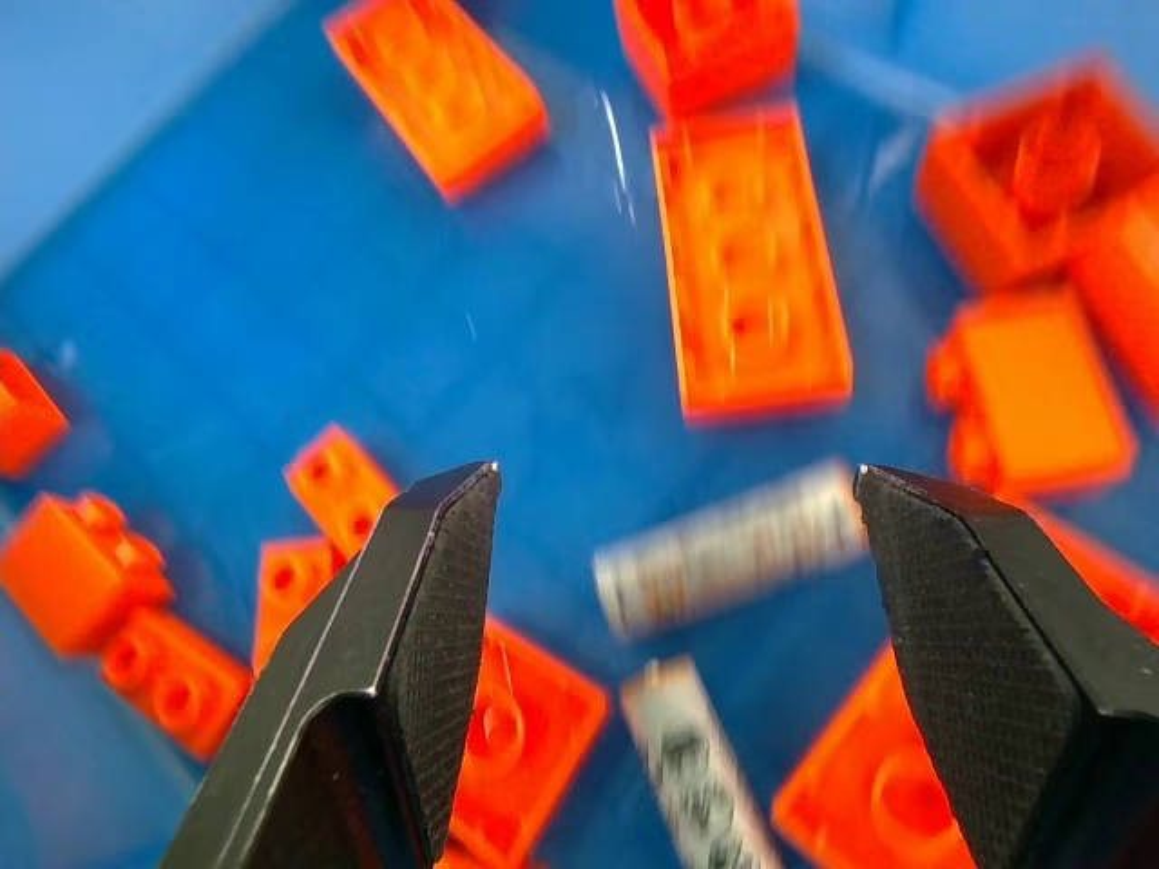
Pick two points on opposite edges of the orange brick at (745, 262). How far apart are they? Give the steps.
Physical span ≈ 3.2 cm
Endpoints: (667, 273), (827, 252)
Span in pixels = √((827 - 667)² + (273 - 252)²) = 161 px
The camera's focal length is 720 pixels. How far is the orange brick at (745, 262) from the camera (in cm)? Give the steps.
Depth = focal length × physical span / span in pixels = 720 × 3.2 / 161 = 14.3 cm
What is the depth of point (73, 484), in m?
0.174
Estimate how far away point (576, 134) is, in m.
0.175
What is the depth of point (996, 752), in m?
0.068
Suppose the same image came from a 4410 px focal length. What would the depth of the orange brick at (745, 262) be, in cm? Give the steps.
Depth = focal length × physical span / span in pixels = 4410 × 3.2 / 161 = 87.7 cm
